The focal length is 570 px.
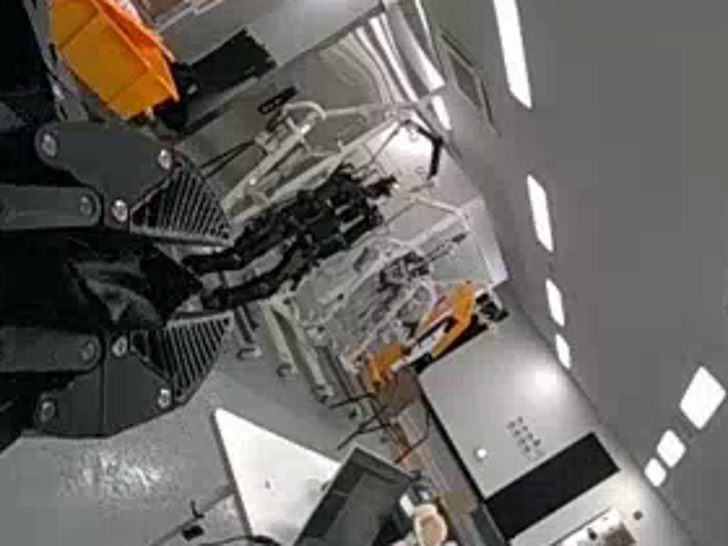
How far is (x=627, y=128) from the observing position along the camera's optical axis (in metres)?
3.351

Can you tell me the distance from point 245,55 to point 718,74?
3460 millimetres

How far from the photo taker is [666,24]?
2499 millimetres

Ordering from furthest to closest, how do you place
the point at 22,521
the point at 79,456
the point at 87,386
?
the point at 79,456
the point at 22,521
the point at 87,386

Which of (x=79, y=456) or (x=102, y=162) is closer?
(x=102, y=162)

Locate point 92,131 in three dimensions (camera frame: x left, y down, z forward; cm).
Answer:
(6.1, -3.2, 13.2)

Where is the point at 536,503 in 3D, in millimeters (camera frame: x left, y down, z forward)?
(-2393, 3183, 7582)

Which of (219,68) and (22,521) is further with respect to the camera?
(219,68)

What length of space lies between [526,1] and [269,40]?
2178mm

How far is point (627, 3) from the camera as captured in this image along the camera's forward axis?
270.5cm

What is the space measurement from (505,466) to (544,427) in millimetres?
791

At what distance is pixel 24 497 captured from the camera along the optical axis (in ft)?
5.243

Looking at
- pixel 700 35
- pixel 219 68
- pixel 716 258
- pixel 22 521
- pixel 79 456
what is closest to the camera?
pixel 22 521

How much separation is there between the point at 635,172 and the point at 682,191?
0.445 meters

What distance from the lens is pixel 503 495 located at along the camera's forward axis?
25.203ft

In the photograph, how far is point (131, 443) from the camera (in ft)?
7.025

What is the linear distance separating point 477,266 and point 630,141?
3836 millimetres

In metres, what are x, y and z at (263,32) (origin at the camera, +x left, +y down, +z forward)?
(0.818, -1.996, 4.759)

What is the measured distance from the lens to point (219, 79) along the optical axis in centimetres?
459.2

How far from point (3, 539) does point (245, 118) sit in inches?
173.97

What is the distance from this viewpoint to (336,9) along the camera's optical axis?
4.790 m

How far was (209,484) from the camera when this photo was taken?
244.0 centimetres

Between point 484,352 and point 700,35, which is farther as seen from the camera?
point 484,352
